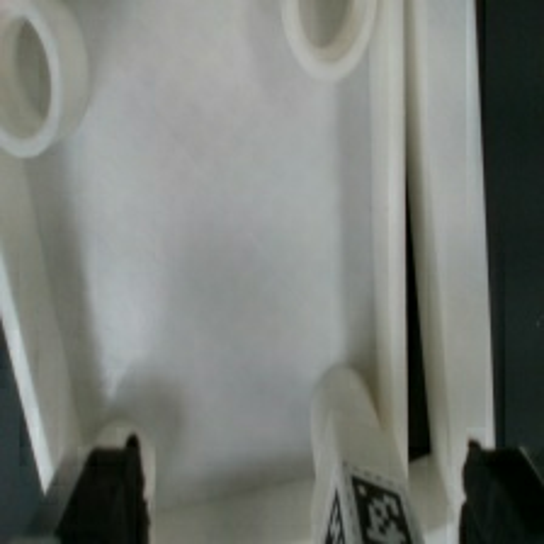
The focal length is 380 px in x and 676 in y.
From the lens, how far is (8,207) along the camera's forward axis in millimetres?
161

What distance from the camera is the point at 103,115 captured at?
0.166 metres

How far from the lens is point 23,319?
16.7cm

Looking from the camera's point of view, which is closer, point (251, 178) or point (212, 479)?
point (251, 178)

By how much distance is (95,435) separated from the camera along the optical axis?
0.646 feet

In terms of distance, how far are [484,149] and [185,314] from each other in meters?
0.146

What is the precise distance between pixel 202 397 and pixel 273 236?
0.060 metres

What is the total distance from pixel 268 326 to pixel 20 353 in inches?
4.32

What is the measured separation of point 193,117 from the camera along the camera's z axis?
0.167 m

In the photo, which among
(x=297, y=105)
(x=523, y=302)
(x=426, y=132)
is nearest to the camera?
(x=426, y=132)

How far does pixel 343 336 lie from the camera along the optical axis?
19.2 cm

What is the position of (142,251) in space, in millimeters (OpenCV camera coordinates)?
(-62, -4, 179)

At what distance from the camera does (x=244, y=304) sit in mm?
187

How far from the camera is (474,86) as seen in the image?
0.472 ft

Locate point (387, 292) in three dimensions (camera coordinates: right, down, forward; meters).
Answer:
(0.052, 0.007, 0.178)

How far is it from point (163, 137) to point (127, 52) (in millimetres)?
24

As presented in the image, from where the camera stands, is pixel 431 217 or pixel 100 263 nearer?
pixel 431 217

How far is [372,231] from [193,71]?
9.1 cm

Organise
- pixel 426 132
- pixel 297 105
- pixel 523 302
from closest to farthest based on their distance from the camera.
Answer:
1. pixel 426 132
2. pixel 297 105
3. pixel 523 302

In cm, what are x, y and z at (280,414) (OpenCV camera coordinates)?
(0.2, 4.3, 20.1)

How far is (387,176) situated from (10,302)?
16.3cm

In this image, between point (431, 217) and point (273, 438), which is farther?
point (273, 438)

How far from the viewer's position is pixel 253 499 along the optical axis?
208mm
